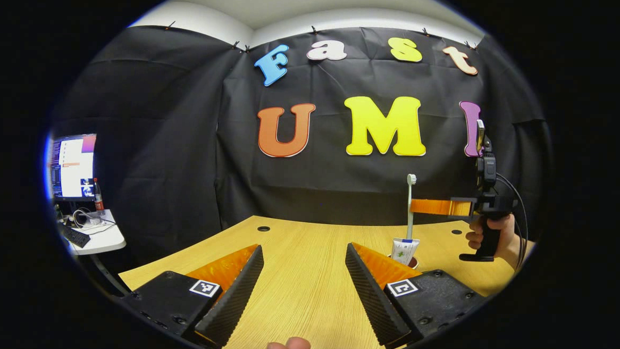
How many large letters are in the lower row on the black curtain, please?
There are three large letters in the lower row.
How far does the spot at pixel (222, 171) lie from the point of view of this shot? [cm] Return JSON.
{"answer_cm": 80.7}
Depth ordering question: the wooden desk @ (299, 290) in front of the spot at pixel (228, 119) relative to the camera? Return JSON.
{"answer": true}
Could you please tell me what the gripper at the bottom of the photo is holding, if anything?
The gripper at the bottom is open and isn't holding anything.
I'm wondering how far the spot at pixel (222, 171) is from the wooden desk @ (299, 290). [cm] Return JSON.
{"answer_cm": 73.6}
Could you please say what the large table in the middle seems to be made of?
Light-coloured wood or wood-effect board
